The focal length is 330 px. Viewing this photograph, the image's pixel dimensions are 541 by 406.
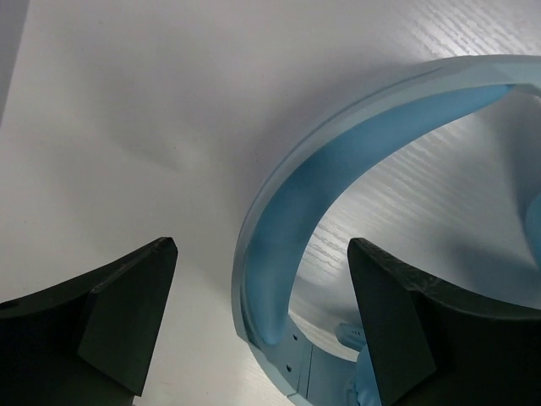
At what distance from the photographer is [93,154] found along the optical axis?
18.0 centimetres

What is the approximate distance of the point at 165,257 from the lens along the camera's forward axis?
0.454ft

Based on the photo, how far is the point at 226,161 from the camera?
0.565 ft

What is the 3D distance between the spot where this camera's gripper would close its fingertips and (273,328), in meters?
0.043

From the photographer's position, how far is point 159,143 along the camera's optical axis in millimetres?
173

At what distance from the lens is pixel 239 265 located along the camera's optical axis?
0.133 m

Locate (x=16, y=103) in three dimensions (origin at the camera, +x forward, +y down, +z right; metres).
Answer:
(0.174, -0.055, -0.136)

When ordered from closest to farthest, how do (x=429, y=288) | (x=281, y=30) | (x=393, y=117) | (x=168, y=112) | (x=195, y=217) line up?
(x=429, y=288) → (x=393, y=117) → (x=281, y=30) → (x=168, y=112) → (x=195, y=217)

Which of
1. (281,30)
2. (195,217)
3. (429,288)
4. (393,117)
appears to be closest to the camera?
(429,288)

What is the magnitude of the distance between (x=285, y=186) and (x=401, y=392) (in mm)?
73

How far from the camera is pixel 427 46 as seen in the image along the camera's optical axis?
0.462ft

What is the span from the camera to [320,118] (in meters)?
0.159

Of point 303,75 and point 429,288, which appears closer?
point 429,288

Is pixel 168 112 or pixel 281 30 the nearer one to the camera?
pixel 281 30

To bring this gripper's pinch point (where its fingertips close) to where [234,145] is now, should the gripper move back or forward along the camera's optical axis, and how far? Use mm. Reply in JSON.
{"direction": "forward", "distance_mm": 19}

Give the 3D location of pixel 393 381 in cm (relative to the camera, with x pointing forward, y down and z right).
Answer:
(9.6, 5.1, 3.5)

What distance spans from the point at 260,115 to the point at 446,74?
0.085 meters

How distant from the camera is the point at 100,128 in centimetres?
17.3

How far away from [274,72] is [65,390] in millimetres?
139

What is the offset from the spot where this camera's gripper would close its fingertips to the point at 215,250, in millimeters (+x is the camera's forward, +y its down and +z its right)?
(45, 9, -28)

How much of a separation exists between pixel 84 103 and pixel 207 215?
3.36 inches

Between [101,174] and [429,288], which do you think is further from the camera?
[101,174]

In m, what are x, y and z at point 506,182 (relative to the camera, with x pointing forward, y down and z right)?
(0.159, -0.012, 0.114)

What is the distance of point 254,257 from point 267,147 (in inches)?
2.38

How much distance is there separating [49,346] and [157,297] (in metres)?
0.062

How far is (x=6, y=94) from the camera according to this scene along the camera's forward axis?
17.3 cm

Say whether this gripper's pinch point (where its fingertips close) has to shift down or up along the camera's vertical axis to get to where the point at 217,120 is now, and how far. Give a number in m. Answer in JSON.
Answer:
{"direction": "up", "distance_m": 0.060}
